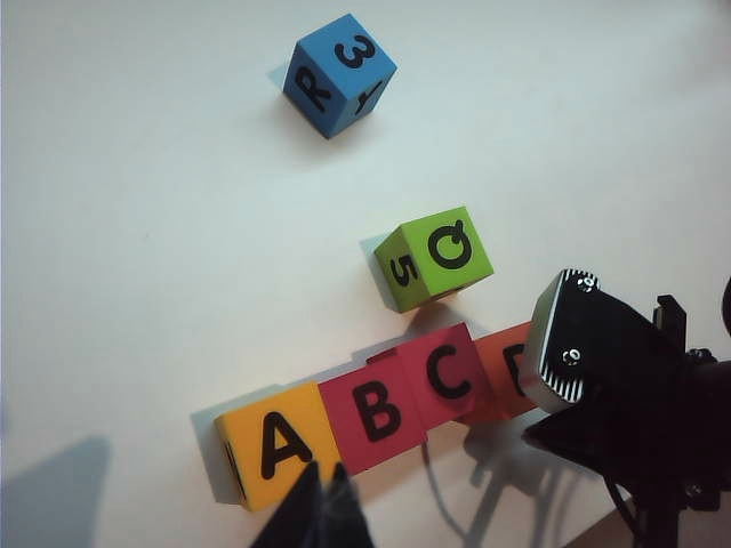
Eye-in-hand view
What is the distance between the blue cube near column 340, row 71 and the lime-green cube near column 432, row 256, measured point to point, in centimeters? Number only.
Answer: 13.7
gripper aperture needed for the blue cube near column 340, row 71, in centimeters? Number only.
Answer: 7.0
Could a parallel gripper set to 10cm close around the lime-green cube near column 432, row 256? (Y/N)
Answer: Y.
